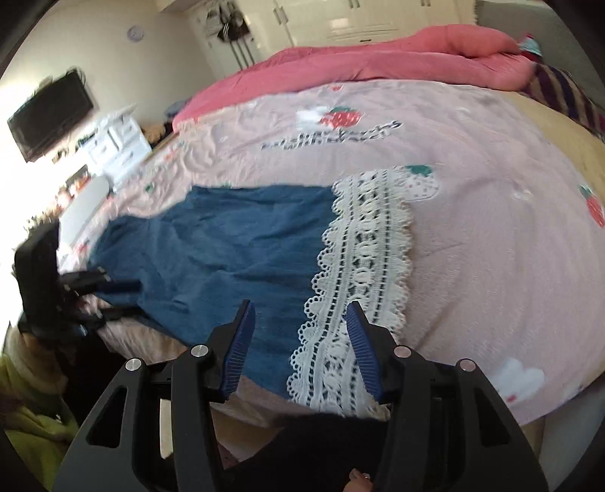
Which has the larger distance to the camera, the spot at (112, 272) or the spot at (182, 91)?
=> The spot at (182, 91).
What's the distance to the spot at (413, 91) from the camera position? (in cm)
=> About 41.8 cm.
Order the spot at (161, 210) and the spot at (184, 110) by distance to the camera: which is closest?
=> The spot at (161, 210).
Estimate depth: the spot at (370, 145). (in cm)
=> About 30.8 cm.
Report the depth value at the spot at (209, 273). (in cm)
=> About 22.6 cm.
